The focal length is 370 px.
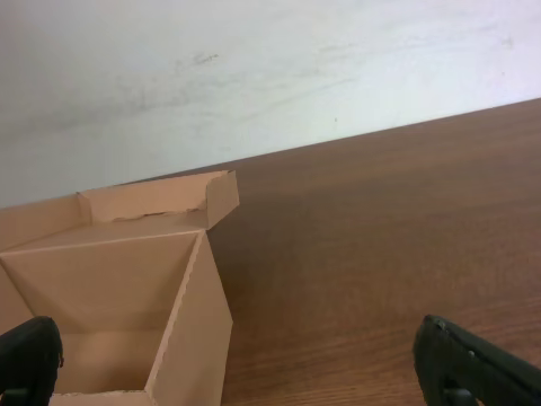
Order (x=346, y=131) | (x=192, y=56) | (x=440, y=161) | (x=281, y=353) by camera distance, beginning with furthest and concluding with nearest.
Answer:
1. (x=346, y=131)
2. (x=192, y=56)
3. (x=440, y=161)
4. (x=281, y=353)

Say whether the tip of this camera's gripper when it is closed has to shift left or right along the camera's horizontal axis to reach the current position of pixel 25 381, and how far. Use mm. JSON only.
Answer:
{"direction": "left", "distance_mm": 46}

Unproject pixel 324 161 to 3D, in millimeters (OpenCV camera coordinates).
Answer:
(78, -61, 552)

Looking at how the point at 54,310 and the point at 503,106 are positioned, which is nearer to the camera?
the point at 54,310

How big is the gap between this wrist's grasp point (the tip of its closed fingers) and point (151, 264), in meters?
0.216

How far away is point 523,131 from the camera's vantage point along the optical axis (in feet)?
1.691

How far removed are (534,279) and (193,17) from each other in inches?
19.76

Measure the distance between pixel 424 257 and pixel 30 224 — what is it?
0.372m

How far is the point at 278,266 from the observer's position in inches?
14.55

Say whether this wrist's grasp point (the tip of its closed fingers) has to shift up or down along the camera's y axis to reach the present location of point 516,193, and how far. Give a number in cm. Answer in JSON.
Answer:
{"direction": "up", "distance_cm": 4.4}

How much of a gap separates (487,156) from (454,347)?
1.534 ft

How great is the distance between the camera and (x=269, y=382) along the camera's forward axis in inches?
10.36

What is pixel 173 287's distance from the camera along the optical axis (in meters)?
0.300

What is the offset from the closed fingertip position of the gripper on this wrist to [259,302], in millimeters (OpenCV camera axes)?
(-2, 56, 237)

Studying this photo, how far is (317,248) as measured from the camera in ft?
1.259

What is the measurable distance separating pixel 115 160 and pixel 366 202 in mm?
422

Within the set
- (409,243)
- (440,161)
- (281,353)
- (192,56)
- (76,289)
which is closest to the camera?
(281,353)

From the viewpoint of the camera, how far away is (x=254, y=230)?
0.433m

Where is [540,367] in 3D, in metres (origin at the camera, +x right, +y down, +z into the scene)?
(0.170, 0.104, 0.244)

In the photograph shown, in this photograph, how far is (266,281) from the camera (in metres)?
0.355

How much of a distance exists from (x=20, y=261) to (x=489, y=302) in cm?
38.4

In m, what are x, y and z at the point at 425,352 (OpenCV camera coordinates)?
(0.038, 0.037, 0.094)

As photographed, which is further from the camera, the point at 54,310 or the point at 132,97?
the point at 132,97

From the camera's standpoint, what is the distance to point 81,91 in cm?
55.0

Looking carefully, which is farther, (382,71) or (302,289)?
(382,71)

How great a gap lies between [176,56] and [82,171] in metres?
0.261

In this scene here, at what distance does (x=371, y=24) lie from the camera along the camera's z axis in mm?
542
